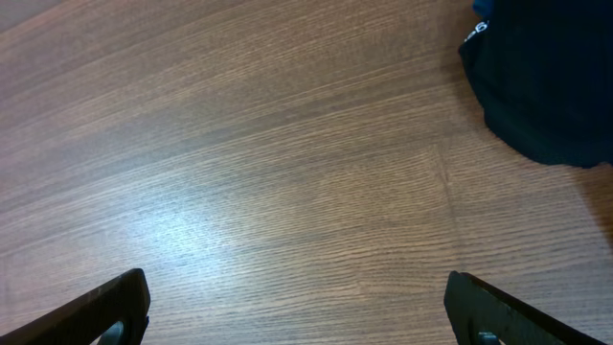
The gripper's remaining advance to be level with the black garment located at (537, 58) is 142 mm.
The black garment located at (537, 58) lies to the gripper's right.
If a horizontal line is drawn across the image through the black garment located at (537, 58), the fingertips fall below it.
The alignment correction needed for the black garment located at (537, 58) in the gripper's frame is 152 mm to the right and 55 mm up.
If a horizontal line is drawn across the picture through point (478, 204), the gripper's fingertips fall below it.
